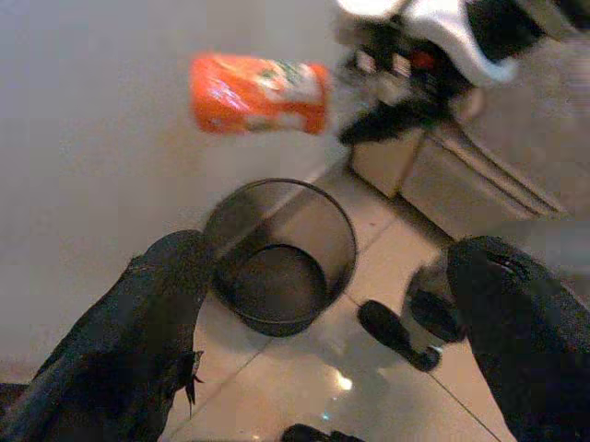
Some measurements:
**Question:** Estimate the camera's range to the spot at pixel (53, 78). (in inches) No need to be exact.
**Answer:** I'd say 13 in.

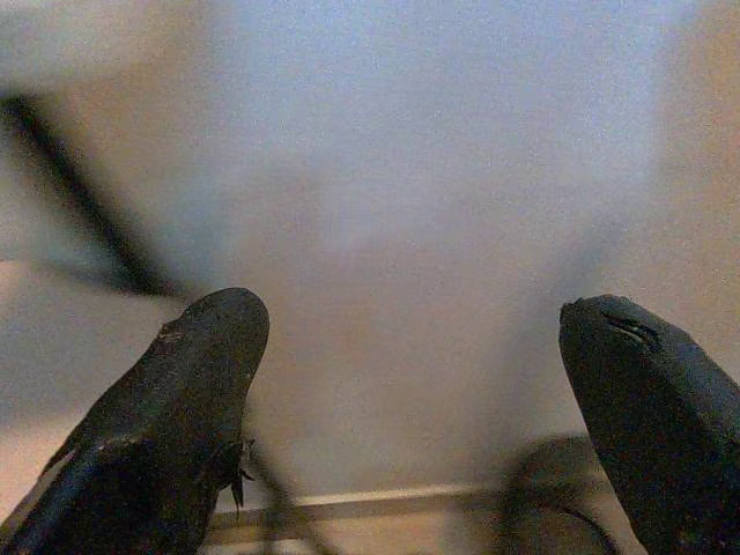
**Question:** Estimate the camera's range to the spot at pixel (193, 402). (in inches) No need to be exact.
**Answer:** I'd say 3 in.

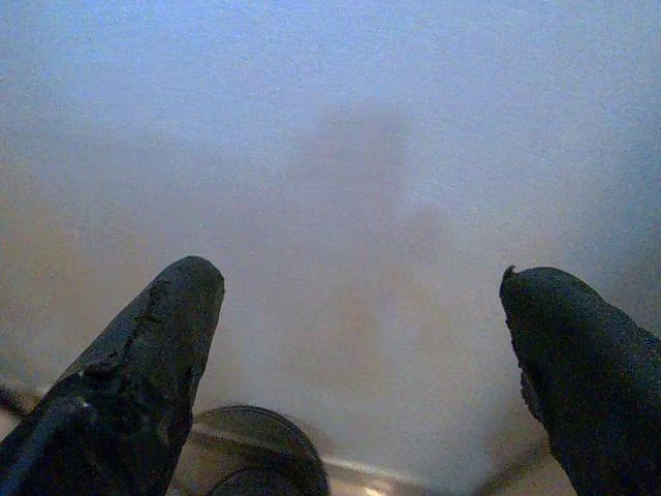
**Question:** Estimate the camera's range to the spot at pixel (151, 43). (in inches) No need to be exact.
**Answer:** I'd say 9 in.

